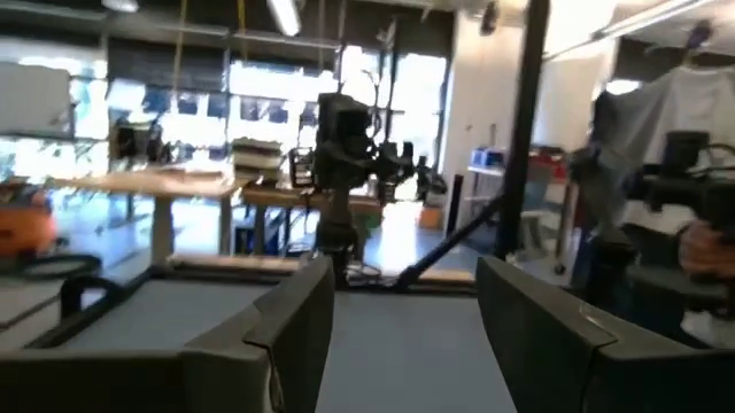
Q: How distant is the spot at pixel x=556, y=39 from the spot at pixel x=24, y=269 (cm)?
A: 497.8 cm.
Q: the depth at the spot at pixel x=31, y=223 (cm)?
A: 287.2 cm.
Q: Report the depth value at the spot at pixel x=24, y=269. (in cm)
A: 270.8 cm.
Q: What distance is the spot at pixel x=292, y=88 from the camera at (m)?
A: 4.298 m.
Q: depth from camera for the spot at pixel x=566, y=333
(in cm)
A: 6.4 cm.
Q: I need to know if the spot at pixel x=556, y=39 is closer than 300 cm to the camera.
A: No.
